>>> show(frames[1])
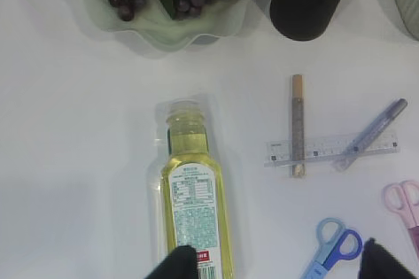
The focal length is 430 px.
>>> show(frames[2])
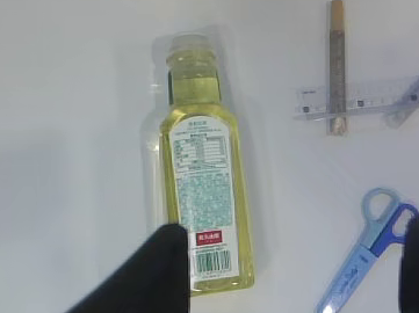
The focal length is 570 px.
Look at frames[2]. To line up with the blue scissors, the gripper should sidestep right.
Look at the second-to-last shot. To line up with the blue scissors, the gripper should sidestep right.
